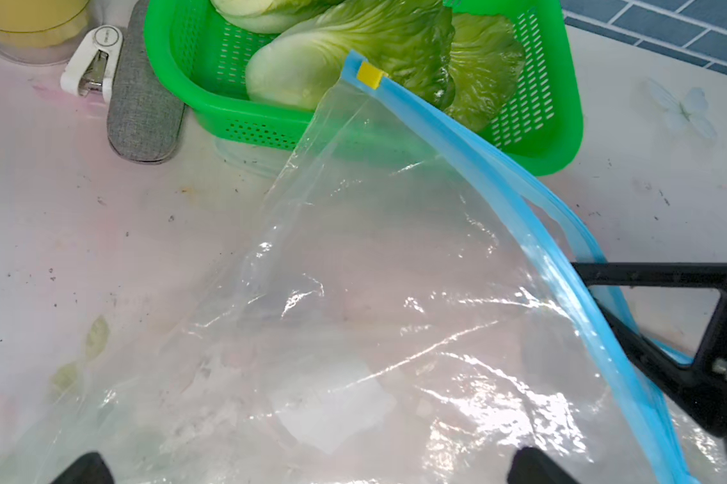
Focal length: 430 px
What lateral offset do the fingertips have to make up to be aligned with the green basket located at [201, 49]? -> Left by 10.6 centimeters.
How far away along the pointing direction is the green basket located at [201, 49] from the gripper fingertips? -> ~38.4 centimeters.
